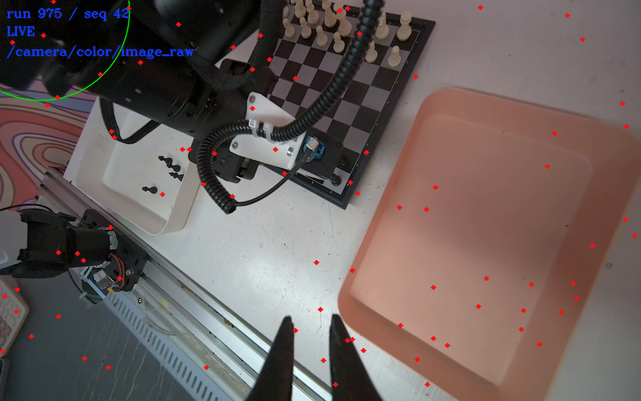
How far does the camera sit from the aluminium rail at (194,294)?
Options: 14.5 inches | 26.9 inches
14.5 inches
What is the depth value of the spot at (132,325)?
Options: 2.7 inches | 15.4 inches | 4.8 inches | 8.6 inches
15.4 inches
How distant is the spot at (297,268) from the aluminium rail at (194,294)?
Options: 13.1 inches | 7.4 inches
7.4 inches
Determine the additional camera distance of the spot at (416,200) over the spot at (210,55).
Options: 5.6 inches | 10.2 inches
5.6 inches
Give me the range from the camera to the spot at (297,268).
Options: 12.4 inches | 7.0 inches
12.4 inches
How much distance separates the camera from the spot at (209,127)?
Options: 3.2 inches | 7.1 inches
7.1 inches
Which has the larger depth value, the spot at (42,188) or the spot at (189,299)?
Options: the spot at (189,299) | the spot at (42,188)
the spot at (42,188)
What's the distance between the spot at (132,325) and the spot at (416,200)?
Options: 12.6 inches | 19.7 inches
19.7 inches
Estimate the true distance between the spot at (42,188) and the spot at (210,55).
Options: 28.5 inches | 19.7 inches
28.5 inches
